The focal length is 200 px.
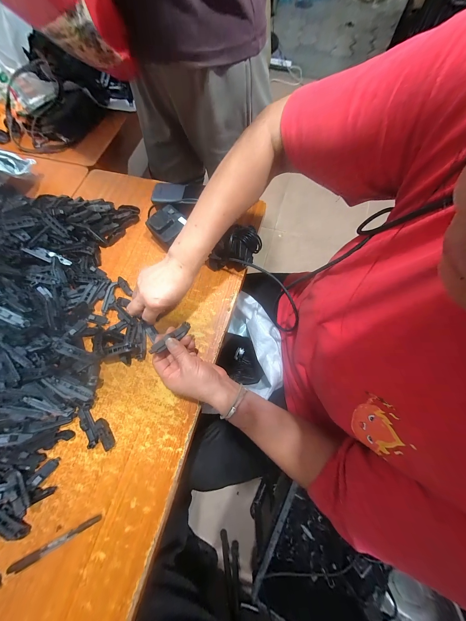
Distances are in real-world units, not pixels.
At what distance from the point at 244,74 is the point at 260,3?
0.12 metres

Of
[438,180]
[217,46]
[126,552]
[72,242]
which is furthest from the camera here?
[72,242]

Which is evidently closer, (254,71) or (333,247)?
(254,71)

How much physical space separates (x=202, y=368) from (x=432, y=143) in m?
0.34

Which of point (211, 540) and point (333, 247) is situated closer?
point (211, 540)

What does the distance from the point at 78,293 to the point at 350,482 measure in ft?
1.85

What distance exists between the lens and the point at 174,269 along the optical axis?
322mm

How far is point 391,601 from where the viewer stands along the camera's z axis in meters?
0.60

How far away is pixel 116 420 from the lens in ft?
1.17

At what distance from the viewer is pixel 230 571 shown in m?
0.66

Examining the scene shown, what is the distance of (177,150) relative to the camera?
1.813ft

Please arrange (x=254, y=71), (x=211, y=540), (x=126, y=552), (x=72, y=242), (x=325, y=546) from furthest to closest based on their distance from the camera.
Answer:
1. (x=211, y=540)
2. (x=325, y=546)
3. (x=72, y=242)
4. (x=254, y=71)
5. (x=126, y=552)

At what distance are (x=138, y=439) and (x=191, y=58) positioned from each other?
2.193 feet

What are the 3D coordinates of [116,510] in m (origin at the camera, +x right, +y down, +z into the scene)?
(-0.183, 0.314, 0.316)

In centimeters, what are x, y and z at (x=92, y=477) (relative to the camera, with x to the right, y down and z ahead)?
(-23.4, 27.7, 33.3)

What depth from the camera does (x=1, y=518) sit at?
309 millimetres

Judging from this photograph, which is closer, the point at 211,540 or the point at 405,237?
the point at 405,237

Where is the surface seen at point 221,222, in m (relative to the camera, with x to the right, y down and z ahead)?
(-0.018, -0.133, 0.306)

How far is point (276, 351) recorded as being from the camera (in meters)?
0.45

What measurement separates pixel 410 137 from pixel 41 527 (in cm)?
68.5

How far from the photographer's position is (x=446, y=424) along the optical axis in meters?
0.16

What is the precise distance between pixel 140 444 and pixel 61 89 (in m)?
0.97

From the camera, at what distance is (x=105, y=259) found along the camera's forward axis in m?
0.47
